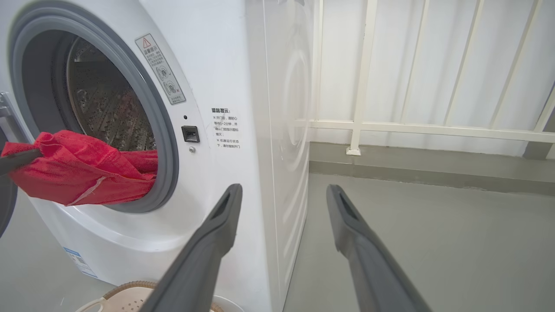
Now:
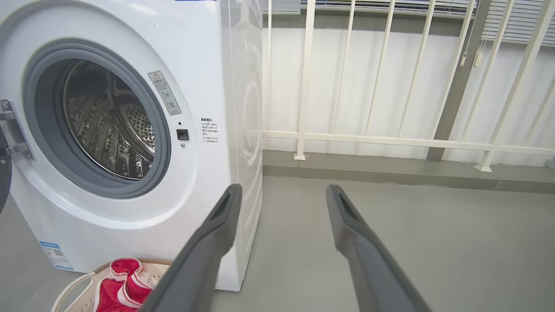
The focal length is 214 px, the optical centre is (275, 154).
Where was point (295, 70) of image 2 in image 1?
[350, 43]
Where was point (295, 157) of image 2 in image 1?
[347, 151]
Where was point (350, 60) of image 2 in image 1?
[426, 25]
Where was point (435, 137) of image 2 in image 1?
[544, 128]
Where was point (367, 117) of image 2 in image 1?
[445, 101]
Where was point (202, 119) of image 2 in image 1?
[213, 110]
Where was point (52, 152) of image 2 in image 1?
hidden
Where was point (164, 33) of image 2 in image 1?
out of view
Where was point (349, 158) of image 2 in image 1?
[417, 154]
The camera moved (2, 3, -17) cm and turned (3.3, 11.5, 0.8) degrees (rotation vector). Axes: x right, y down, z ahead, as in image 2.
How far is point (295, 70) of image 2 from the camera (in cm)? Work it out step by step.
In image 1: (350, 43)
Lens distortion: small
With the camera's turn undone = (350, 43) rotated by (-3.3, -11.5, -0.8) degrees = (302, 62)
Shift in y = 62 - 70 = -8 px, too small to triangulate
Depth by eye ≈ 115.1 cm
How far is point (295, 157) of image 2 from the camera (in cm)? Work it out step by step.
In image 1: (347, 151)
Lens distortion: small
With the camera's turn undone = (347, 151) rotated by (-3.3, -11.5, -0.8) degrees = (302, 163)
Shift in x = 302 - 295 = 7 px, too small to triangulate
Depth by eye ≈ 127.0 cm
